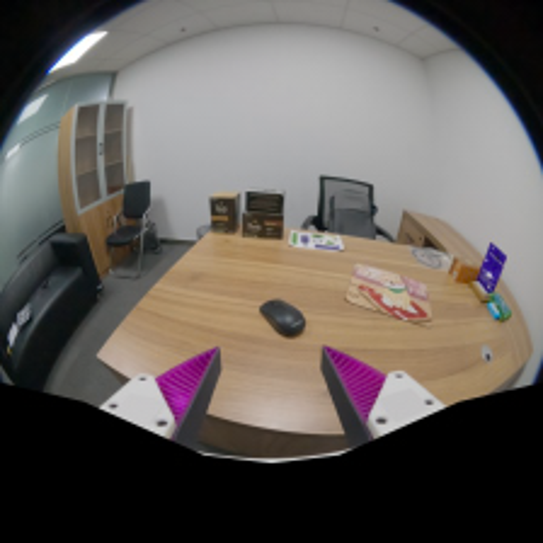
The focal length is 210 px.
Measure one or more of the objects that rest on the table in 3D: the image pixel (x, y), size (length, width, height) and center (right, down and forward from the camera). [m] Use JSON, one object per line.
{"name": "black computer mouse", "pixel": [282, 316], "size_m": [0.100, 0.058, 0.030], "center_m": [0.023, 0.094, 0.430]}

